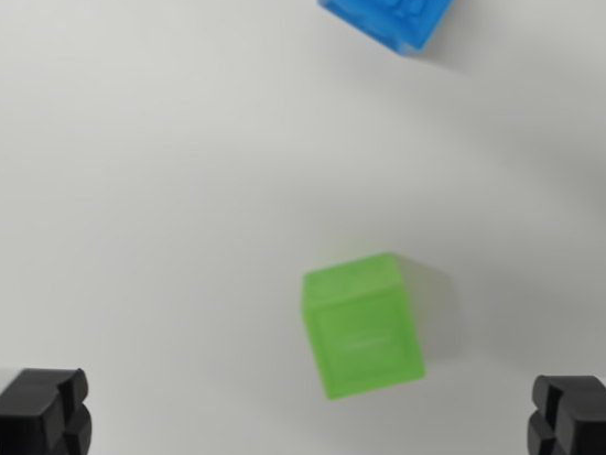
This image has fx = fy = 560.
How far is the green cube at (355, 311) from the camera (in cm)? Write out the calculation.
Actual span ≈ 7.0 cm
Endpoints: (344, 264), (375, 388)
Apparent span = sqrt((375 - 344)^2 + (388 - 264)^2) = 128 px
Distance = focal length * actual span / apparent span = 560 * 7.0 / 128 = 30.6 cm
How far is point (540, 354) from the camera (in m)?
0.339
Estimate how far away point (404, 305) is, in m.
0.277
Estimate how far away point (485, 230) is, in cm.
32.1
